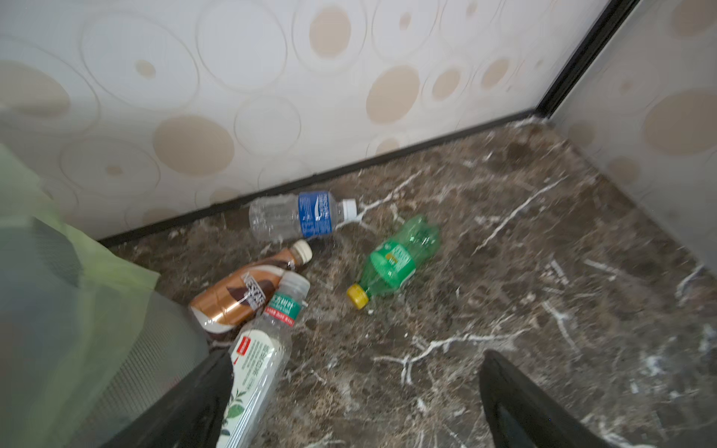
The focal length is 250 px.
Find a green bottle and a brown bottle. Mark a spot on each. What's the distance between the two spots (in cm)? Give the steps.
Green bottle: pixel (412, 246), depth ≈ 35.2 cm
Brown bottle: pixel (230, 302), depth ≈ 30.9 cm
Gap in the image plane ≈ 24.2 cm
Depth gap = 35.2 - 30.9 = 4.3 cm
Total distance = sqrt(gap in the image plane^2 + depth gap^2) = sqrt(24.2^2 + 4.3^2) = 24.6 cm
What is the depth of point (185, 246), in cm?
40.7
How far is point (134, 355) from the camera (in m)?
0.192
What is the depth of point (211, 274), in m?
0.386
